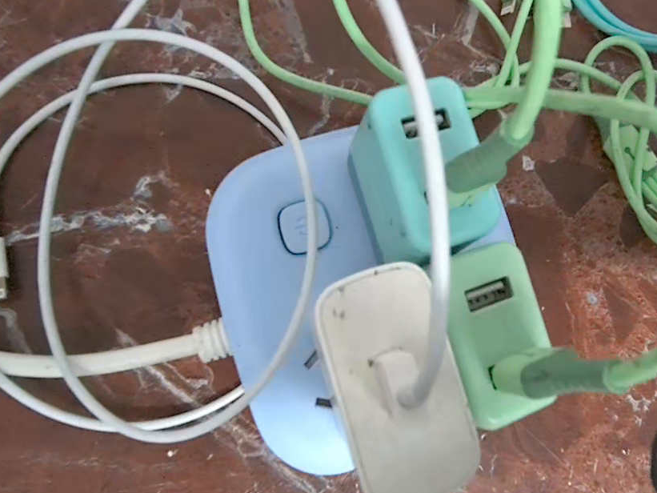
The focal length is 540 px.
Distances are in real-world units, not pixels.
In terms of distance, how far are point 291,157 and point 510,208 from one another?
9.5cm

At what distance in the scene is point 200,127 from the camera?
0.691 ft

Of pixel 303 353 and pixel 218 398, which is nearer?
pixel 303 353

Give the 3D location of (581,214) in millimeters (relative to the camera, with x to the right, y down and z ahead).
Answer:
(108, -13, 214)

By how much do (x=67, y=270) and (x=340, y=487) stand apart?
117 mm

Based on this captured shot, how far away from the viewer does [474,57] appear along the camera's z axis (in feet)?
0.72

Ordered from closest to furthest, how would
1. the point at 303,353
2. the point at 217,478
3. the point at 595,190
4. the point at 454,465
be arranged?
the point at 454,465, the point at 303,353, the point at 217,478, the point at 595,190

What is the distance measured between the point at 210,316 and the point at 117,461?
52 millimetres

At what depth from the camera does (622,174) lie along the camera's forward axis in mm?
199

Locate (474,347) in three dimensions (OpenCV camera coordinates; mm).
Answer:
(35, 23, 126)

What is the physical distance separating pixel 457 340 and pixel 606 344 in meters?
0.12

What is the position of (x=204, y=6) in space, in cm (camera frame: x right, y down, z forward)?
(-4.6, -8.7, 21.7)

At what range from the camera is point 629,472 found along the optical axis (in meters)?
0.20

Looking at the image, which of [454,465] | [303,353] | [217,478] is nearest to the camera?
[454,465]

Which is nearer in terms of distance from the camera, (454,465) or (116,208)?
(454,465)

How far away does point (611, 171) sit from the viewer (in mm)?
217

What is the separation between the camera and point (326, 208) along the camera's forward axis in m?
0.17

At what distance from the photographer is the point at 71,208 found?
20.4 cm

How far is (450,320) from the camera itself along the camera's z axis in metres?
0.13

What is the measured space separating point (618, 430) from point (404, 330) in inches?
5.70

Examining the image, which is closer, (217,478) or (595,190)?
(217,478)

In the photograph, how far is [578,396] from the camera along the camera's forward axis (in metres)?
0.20

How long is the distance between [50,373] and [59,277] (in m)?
0.03
